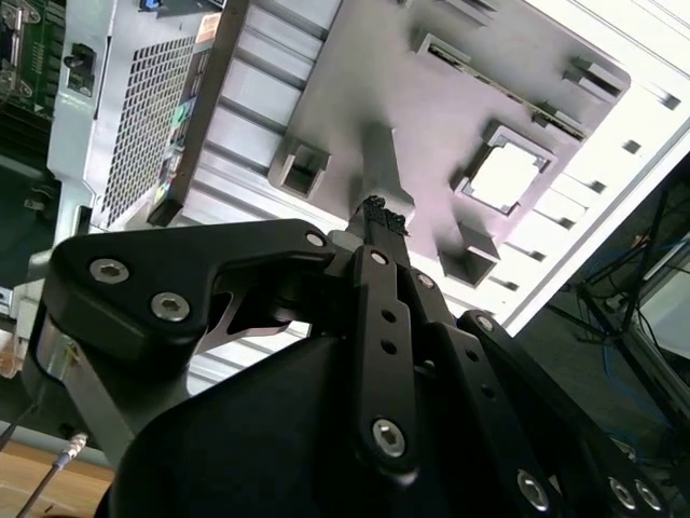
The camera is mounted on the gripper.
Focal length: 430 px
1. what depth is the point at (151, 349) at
About 68 millimetres.
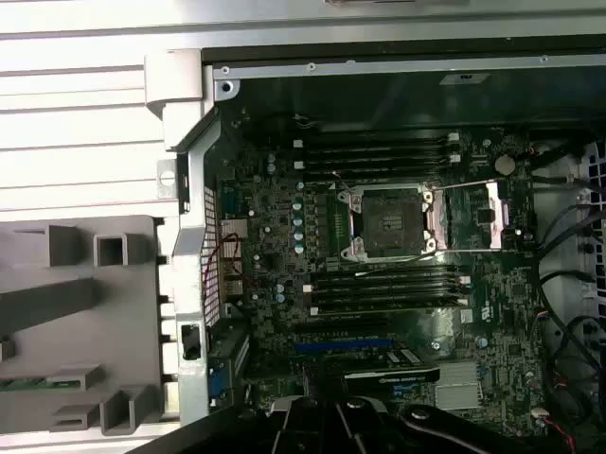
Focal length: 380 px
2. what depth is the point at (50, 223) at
About 374 millimetres.
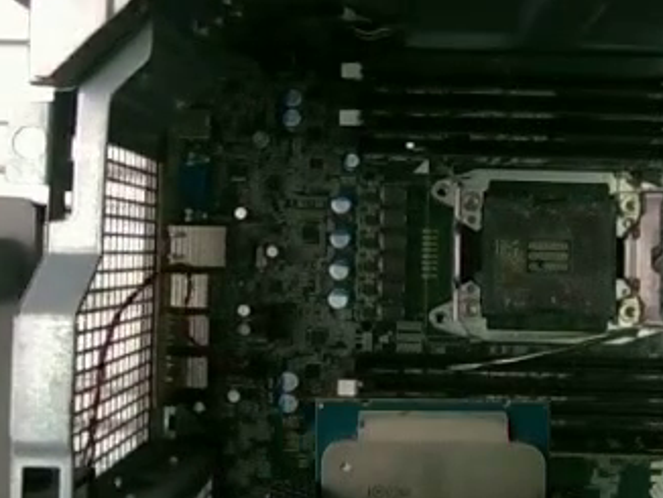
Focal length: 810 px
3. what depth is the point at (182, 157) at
About 350 millimetres.
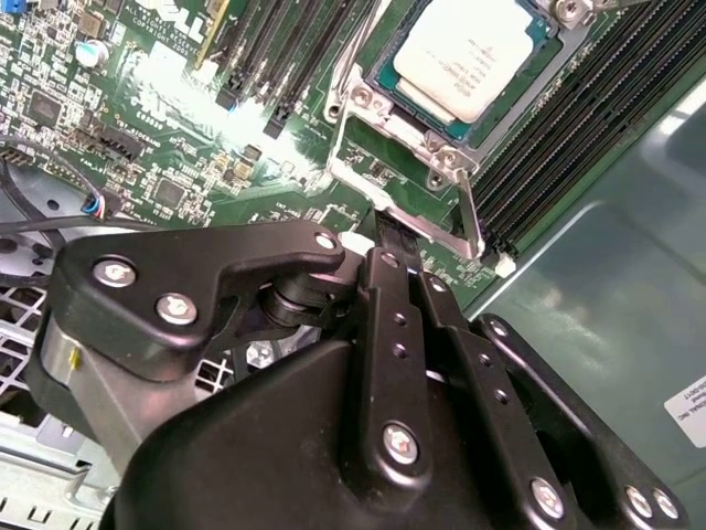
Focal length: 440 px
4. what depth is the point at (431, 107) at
About 178 millimetres.
